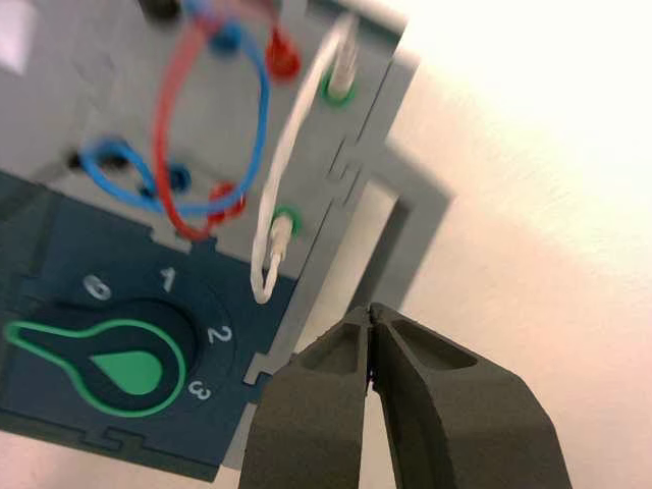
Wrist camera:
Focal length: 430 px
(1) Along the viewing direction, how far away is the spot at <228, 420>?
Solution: It's 8.1 in away.
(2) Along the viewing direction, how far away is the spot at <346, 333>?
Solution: It's 4.3 in away.
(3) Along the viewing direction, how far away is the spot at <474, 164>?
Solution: It's 7.5 in away.
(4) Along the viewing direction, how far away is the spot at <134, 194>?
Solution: It's 7.0 in away.
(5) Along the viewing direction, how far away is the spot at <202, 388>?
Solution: It's 7.9 in away.
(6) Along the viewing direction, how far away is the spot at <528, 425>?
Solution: It's 2.7 in away.
